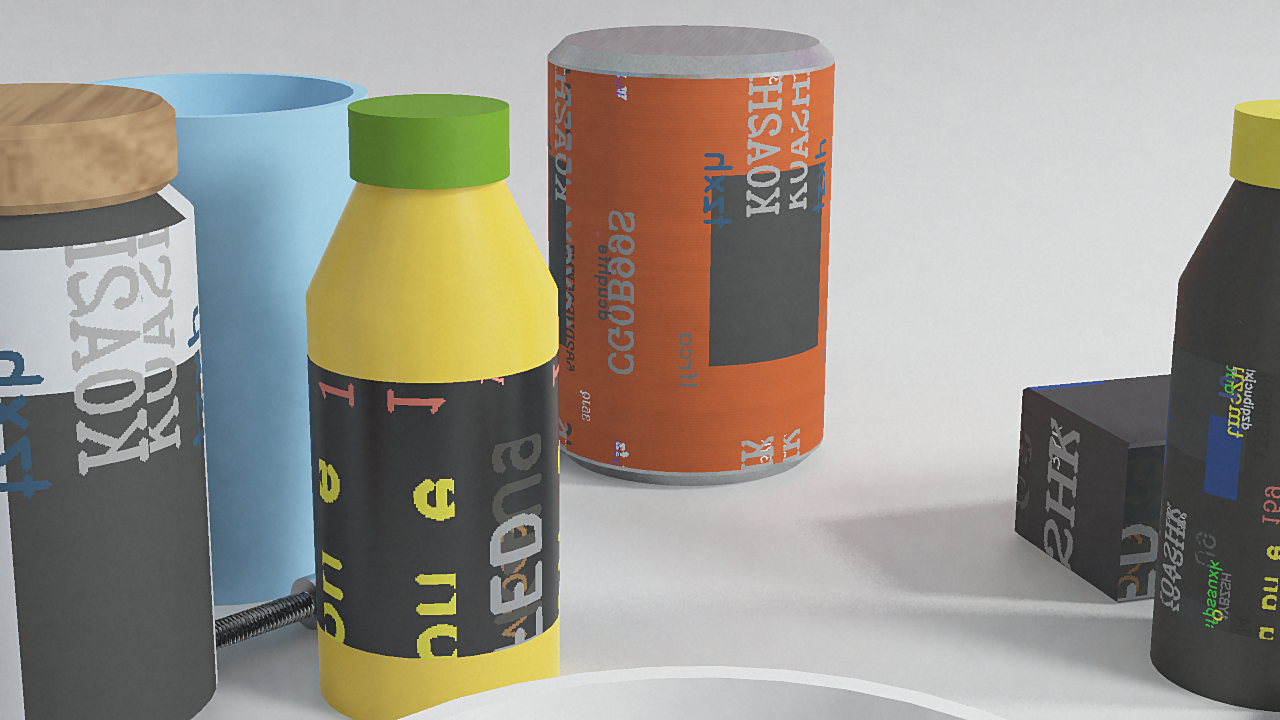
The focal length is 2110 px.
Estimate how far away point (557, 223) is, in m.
0.543
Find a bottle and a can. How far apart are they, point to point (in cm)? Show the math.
Bottle: at (433, 418), depth ≈ 38.5 cm
Can: at (690, 249), depth ≈ 52.1 cm
Offset across the image ≈ 6.3 cm
Depth offset = 52.1 - 38.5 = 13.6 cm
Straight-line distance = √(offset across the image² + depth offset²) = √(6.3² + 13.6²) = 15.0 cm
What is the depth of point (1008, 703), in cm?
41.6
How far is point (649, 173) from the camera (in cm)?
51.8
